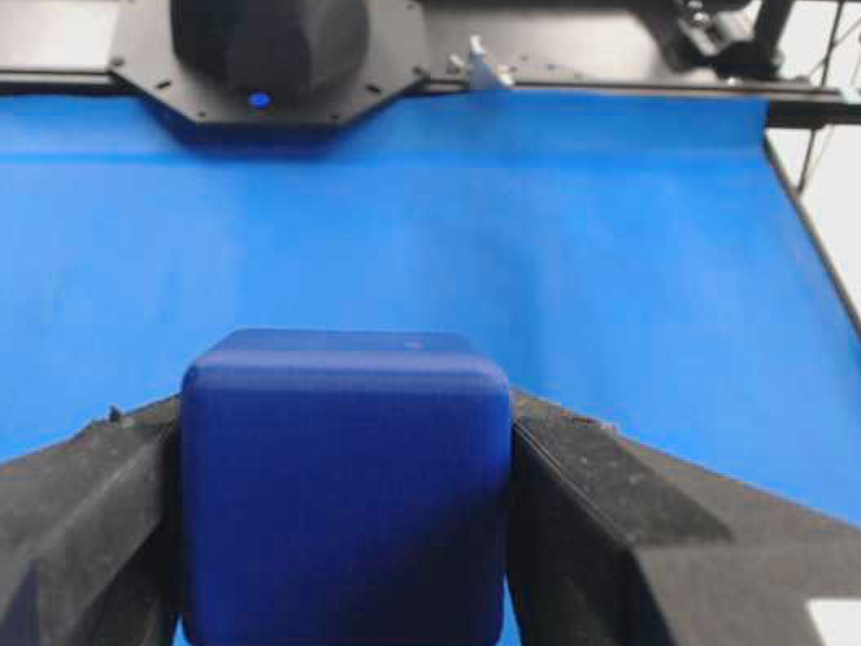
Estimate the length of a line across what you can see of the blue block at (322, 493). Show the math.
Real size ~ 4.2 cm
Edges: (180, 492), (506, 496)
Size in the image = sqrt((506 - 180)**2 + (496 - 492)**2) = 326 px
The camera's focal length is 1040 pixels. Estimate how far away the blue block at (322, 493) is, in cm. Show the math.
Depth = focal length * real size / size in the image = 1040 * 4.2 / 326 = 13.4 cm
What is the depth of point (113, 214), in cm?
58.1
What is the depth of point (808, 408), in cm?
51.0
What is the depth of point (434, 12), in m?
0.758
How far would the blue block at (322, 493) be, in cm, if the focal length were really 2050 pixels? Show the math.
Depth = focal length * real size / size in the image = 2050 * 4.2 / 326 = 26.4 cm
